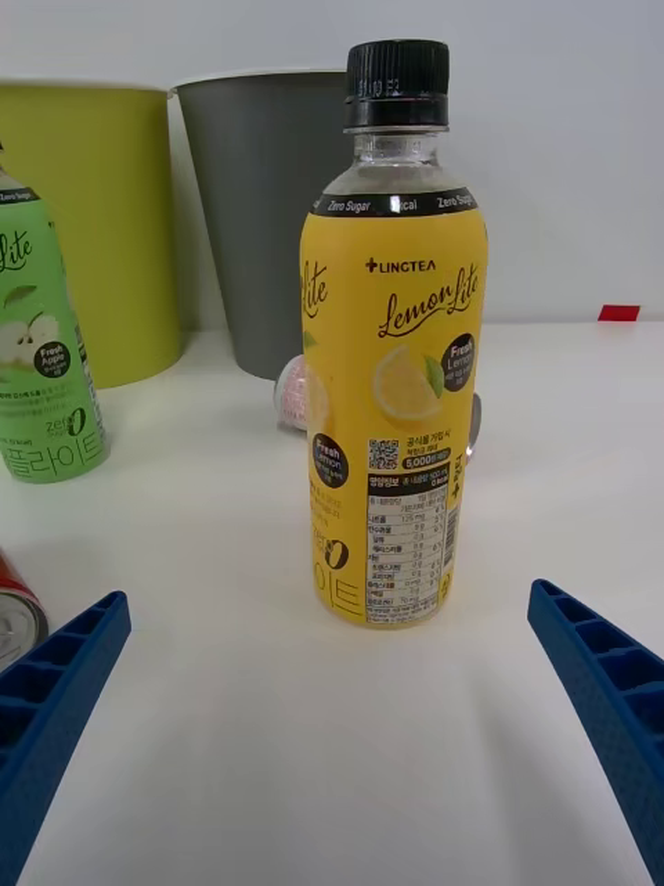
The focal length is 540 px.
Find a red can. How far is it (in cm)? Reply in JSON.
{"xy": [21, 619], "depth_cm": 21.2}
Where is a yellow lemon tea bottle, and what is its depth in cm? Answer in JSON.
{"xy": [393, 272], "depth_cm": 15.7}
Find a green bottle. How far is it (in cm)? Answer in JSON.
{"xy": [49, 410], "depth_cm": 32.2}
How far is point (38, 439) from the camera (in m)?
0.33
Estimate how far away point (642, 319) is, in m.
0.63
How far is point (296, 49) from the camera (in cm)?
48.1
